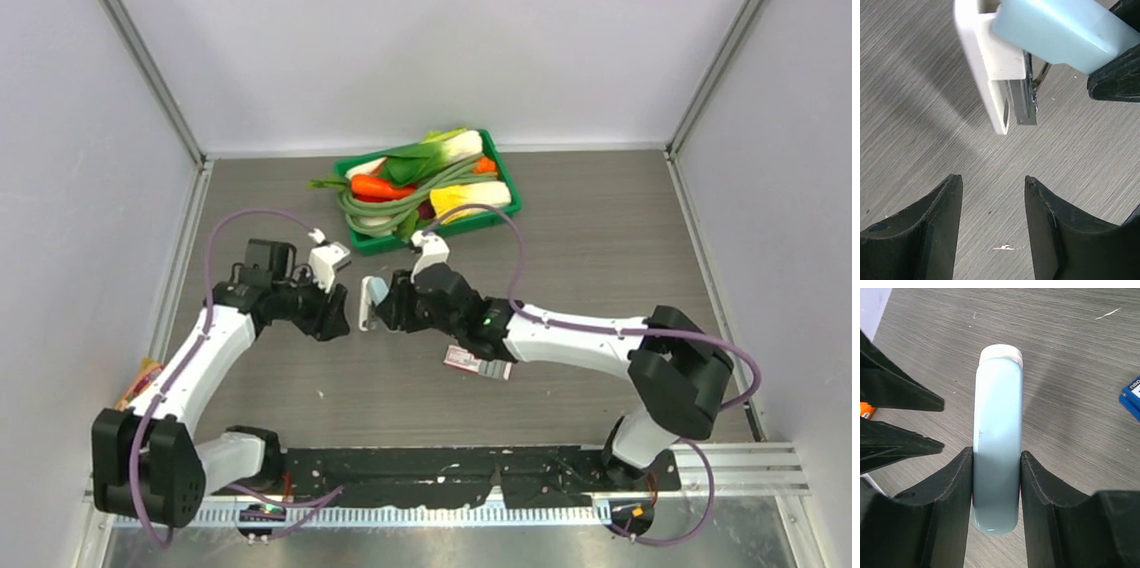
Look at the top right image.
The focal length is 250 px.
- Work out how far the gripper fingertips are from the small metal channel at (1022, 103). Give it in centimeters. Round it. Say it as you would aloud.
- Five centimetres.
